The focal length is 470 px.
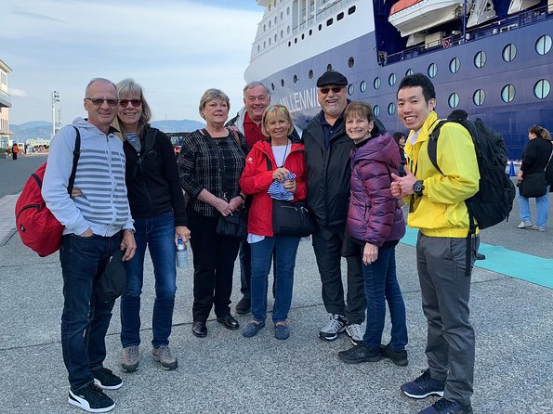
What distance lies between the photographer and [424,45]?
17536 millimetres

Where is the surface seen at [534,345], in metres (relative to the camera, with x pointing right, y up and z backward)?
(1.81, -0.98, -3.22)

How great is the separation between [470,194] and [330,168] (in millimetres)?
1171

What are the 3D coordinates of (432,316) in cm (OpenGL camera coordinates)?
(87, -61, -256)

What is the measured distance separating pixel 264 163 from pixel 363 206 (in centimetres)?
85

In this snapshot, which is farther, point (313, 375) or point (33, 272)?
point (33, 272)

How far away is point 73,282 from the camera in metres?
2.44

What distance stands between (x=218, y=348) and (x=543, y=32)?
13.3 metres

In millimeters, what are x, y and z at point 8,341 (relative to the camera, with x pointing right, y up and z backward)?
(-1917, -962, -3391)

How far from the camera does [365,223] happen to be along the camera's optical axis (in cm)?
288

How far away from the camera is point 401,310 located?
3.02m

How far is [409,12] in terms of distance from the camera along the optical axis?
16.2 metres

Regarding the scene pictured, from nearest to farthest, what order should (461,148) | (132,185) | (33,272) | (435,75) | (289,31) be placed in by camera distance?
(461,148) → (132,185) → (33,272) → (435,75) → (289,31)

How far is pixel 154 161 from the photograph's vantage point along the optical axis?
289 cm

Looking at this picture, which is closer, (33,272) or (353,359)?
(353,359)

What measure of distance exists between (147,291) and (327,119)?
8.35 ft

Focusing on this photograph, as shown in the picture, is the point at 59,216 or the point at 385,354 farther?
the point at 385,354

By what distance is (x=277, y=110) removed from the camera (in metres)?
3.36

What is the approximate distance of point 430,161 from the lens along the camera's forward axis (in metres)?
2.34

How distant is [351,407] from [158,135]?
197cm

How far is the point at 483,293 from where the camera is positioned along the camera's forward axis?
4.38 m

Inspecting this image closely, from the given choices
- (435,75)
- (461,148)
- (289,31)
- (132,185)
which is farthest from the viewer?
(289,31)

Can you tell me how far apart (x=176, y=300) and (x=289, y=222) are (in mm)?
1647
